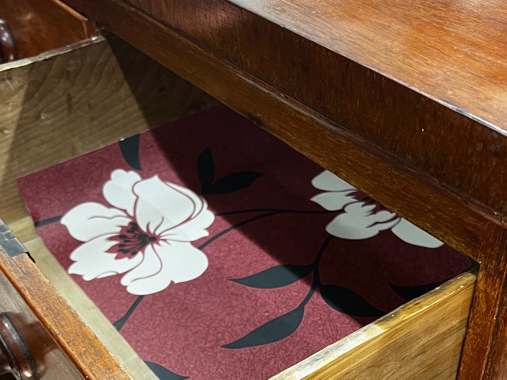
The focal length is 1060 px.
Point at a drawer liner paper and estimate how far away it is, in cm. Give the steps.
Position in the image: (225, 250)
Edge pixels: (29, 209), (465, 268)
Apparent size = sqrt((465 - 29)^2 + (268 - 209)^2) = 440 px
True size ≈ 36.0 cm
Distance from the camera = focal length * true size / apparent size = 1060 * 36.0 / 440 = 86.7 cm
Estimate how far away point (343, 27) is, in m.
0.62
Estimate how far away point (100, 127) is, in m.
0.97
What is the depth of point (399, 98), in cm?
58.0
